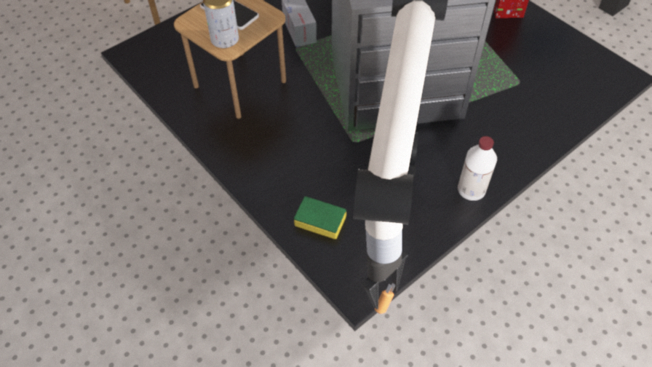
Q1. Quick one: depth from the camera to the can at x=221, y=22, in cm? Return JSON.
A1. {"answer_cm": 142}

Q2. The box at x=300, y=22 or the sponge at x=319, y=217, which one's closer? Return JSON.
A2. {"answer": "sponge"}

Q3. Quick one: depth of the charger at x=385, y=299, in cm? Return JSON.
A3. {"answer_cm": 119}

